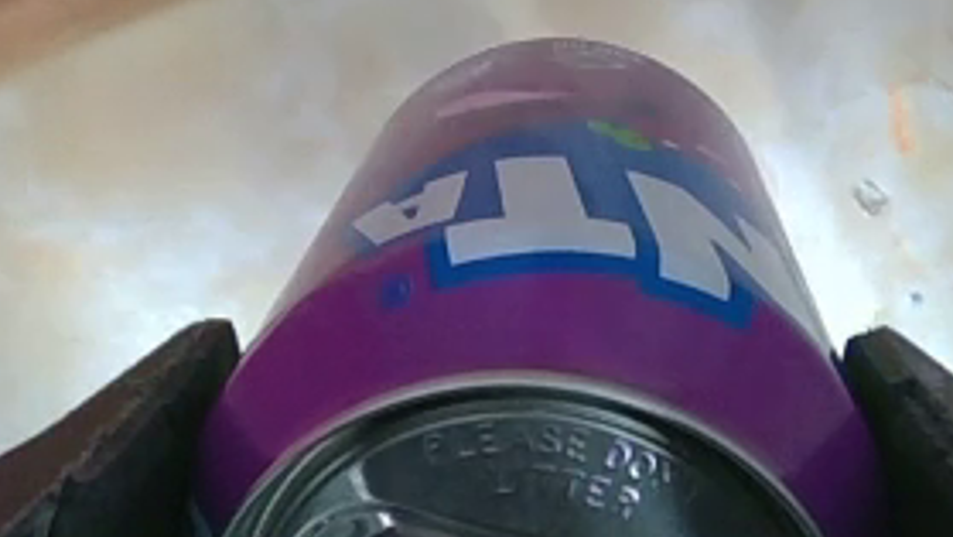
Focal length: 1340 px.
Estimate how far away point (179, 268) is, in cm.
29.7
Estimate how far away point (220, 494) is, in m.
0.109
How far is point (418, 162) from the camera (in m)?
0.139
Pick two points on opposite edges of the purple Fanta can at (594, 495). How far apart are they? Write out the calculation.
True size ≈ 5.7 cm
Edge pixels: (196, 487), (879, 501)
Apparent size = √((879 - 196)² + (501 - 487)²) = 683 px
